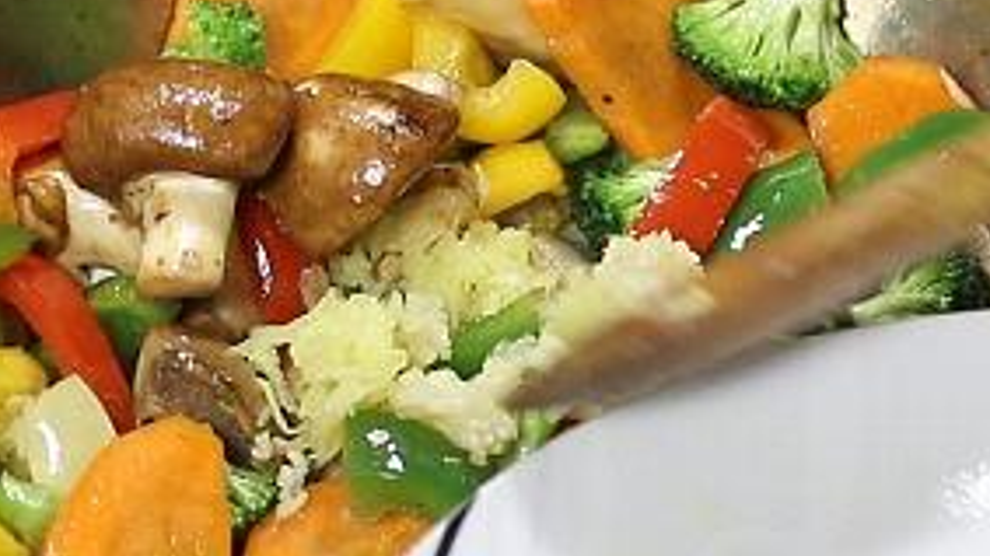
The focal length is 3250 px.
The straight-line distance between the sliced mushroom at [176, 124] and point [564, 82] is 8.4 centimetres.
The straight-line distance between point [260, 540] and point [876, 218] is 17.4 centimetres.
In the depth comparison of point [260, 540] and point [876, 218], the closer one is point [876, 218].
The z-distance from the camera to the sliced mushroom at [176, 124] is 59.3 centimetres.
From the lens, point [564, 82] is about 63.9 centimetres away.
